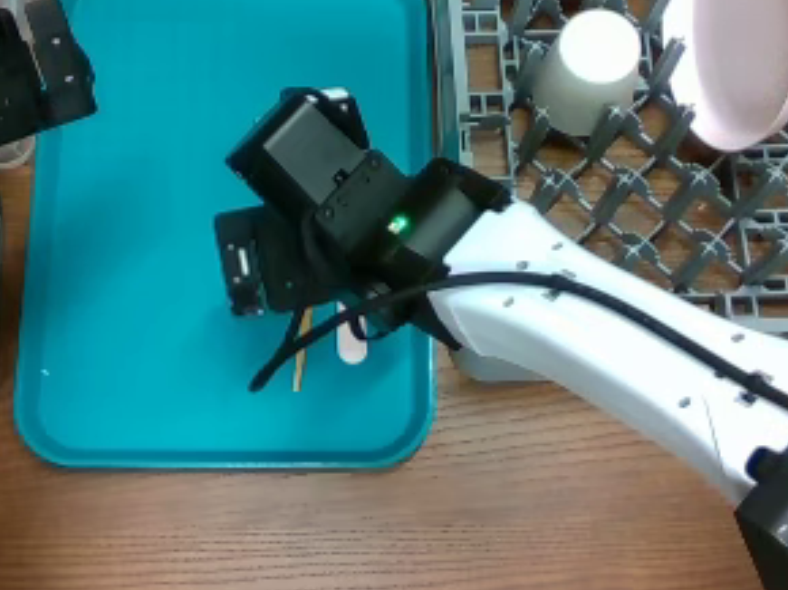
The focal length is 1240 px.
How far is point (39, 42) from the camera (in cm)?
66.1
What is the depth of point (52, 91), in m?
0.662
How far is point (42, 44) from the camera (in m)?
0.661
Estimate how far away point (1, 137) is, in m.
0.654
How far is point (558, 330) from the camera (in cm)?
52.0
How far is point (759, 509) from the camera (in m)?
0.431
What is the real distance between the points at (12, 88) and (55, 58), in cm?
3.0
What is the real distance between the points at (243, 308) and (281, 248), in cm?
5.0
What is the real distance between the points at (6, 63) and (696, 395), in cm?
37.9
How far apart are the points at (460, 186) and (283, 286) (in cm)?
19.5
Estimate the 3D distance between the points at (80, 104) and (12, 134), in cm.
3.9
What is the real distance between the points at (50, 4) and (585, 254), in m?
0.316
